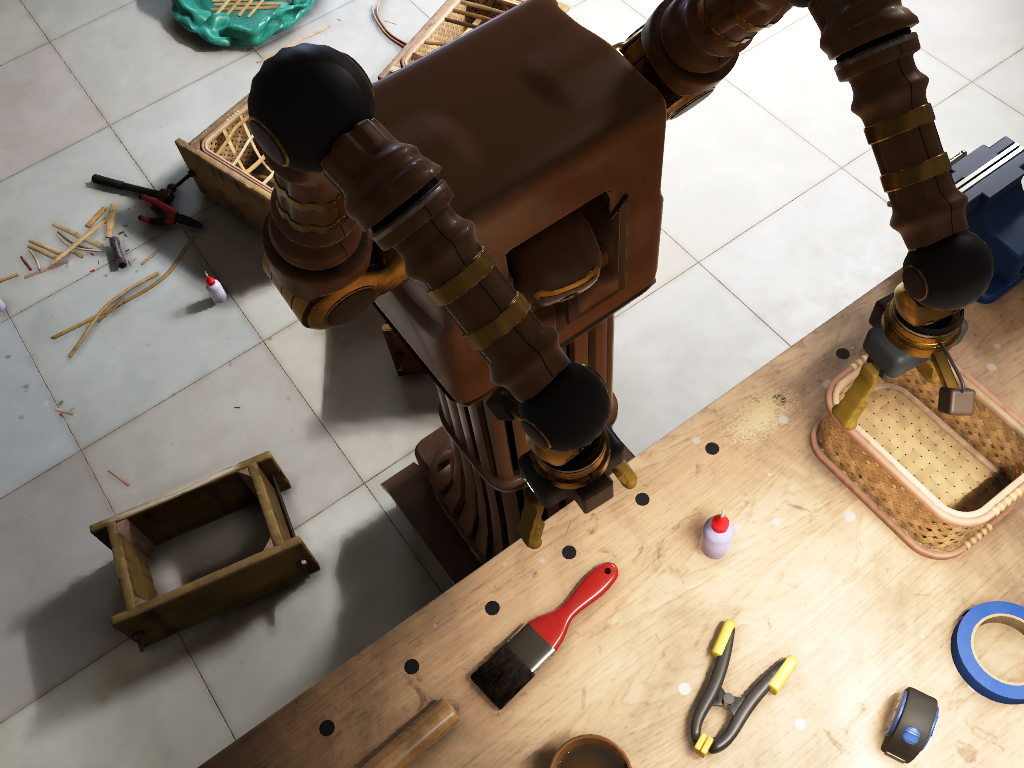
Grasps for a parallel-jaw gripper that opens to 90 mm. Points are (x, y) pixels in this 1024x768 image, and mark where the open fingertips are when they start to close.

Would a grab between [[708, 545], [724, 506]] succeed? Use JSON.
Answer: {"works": true}

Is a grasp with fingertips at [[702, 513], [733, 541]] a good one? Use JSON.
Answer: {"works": true}

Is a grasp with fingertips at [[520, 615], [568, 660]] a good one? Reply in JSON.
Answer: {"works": true}

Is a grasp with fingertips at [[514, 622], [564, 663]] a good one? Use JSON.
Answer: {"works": true}

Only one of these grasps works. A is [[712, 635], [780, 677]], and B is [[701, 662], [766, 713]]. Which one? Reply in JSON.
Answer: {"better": "B", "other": "finger_hits_object"}

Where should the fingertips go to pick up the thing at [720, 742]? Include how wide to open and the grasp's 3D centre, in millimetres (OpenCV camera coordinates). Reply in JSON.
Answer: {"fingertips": [[698, 677], [762, 717]], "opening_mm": 82, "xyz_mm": [252, 361, 1115]}

